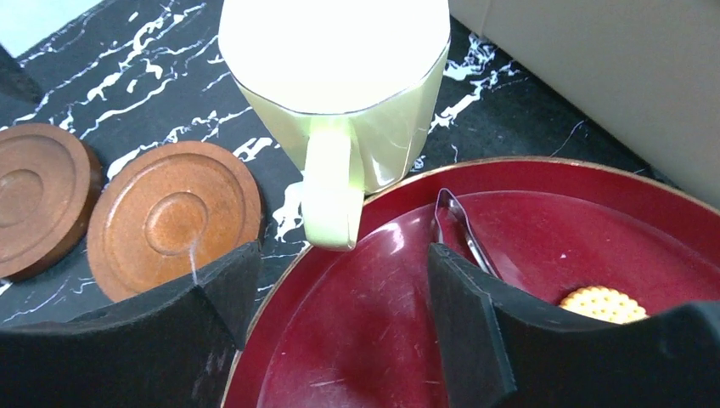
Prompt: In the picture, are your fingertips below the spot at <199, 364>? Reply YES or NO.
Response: NO

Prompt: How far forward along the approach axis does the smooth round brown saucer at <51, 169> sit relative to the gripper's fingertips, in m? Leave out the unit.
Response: 0.096

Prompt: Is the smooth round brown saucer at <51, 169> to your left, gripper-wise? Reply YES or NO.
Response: YES

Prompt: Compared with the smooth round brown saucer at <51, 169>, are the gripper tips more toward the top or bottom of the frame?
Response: bottom

